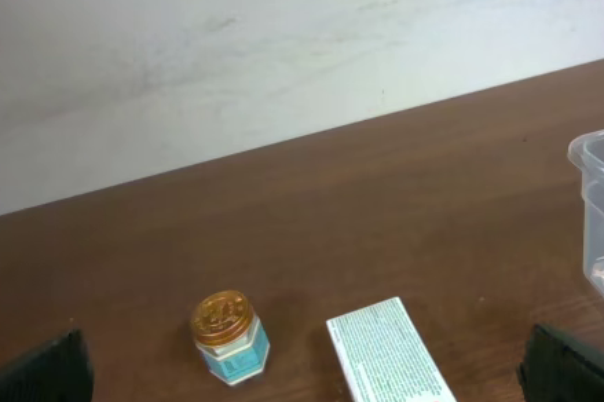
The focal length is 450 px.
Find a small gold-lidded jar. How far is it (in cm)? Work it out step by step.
Position in the image: (224, 322)
Opposite edges: (210, 296), (250, 376)
Apparent size = sqrt((250 - 210)**2 + (376 - 296)**2) = 89 px
True size ~ 5.9 cm
Depth = focal length * true size / apparent size = 450 * 5.9 / 89 = 29.8 cm
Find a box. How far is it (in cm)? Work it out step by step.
Position in the image: (402, 397)
Opposite edges: (353, 396), (435, 367)
Apparent size = sqrt((435 - 353)**2 + (396 - 367)**2) = 87 px
True size ~ 4.7 cm
Depth = focal length * true size / apparent size = 450 * 4.7 / 87 = 24.3 cm
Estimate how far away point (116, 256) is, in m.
0.476
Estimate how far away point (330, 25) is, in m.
0.553
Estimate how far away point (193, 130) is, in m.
0.605
